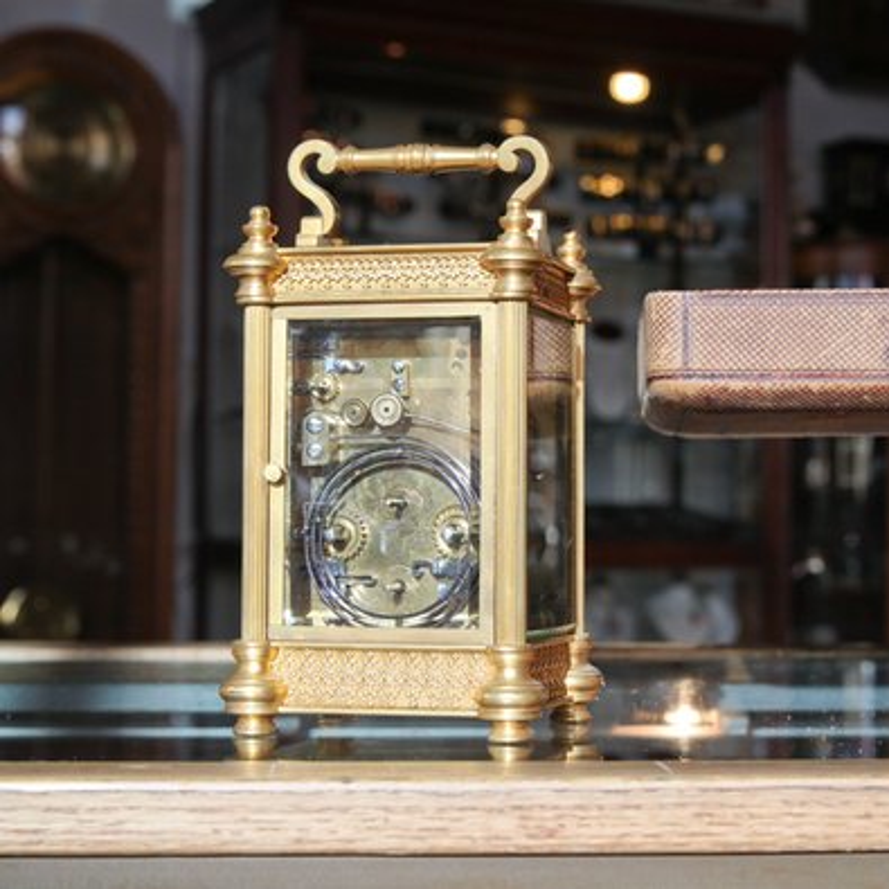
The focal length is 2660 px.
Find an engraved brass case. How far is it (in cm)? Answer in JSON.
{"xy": [415, 467], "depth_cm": 76.9}
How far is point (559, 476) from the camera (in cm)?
80.5
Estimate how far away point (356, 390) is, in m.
0.774
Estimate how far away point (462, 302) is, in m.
0.762
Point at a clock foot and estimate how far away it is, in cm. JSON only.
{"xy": [253, 701], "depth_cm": 75.6}
